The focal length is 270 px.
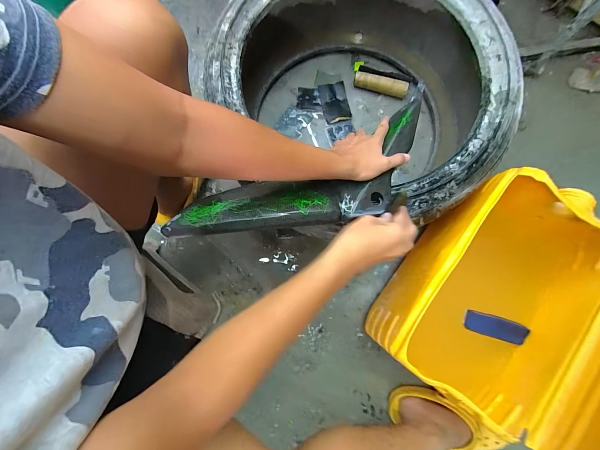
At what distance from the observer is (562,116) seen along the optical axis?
2.417 feet

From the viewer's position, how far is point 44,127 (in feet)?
0.60

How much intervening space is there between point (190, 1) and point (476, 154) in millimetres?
881

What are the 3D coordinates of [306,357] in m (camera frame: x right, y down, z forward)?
(0.015, 0.303, 0.615)

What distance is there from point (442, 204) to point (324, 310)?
34.9cm

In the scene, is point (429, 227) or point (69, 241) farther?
point (429, 227)

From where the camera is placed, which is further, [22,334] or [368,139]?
[368,139]

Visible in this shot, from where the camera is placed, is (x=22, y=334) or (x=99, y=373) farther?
(x=99, y=373)

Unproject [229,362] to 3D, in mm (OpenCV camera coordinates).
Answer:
(-66, 130, 254)

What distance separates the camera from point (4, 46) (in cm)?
14.6

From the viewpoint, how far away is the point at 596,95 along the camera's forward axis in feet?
2.38

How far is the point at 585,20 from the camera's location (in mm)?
577

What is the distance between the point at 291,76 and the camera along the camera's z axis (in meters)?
0.74

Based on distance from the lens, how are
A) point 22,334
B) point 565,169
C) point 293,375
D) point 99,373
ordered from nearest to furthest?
1. point 22,334
2. point 99,373
3. point 293,375
4. point 565,169

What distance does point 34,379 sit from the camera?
0.17 meters

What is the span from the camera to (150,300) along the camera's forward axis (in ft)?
1.54

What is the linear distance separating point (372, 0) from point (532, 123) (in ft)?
1.82

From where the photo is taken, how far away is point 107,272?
0.829ft

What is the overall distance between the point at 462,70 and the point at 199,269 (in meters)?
0.81

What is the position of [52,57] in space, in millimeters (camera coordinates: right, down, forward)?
(-150, -101, 163)

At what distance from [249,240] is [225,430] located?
391 millimetres

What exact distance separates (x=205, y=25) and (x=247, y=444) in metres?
0.95

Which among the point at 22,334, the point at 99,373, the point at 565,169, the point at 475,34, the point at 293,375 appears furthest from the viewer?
the point at 565,169
